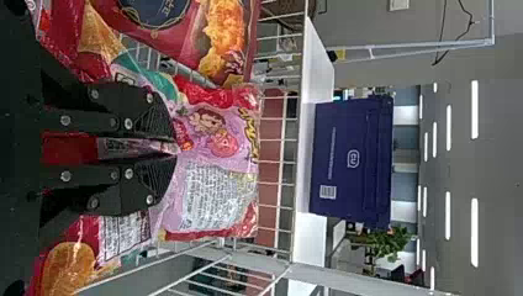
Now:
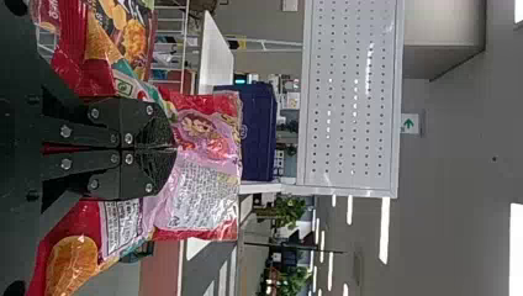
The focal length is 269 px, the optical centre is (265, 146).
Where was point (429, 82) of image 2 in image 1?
out of view
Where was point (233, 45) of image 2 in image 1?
[332, 56]
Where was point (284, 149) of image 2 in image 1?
hidden
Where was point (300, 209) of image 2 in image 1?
[401, 238]
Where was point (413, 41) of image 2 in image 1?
out of view
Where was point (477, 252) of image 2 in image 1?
out of view
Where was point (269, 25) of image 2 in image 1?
[373, 30]
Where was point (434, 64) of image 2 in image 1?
out of view
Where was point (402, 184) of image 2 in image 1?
out of view
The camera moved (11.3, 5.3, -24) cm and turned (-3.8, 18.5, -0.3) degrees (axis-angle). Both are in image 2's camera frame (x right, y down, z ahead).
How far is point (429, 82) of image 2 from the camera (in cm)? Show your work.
In image 1: out of view, so can't triangulate
Depth by eye ≈ 288.7 cm
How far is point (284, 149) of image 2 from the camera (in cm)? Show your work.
In image 1: hidden, so can't triangulate
Depth by eye ≈ 1570.3 cm
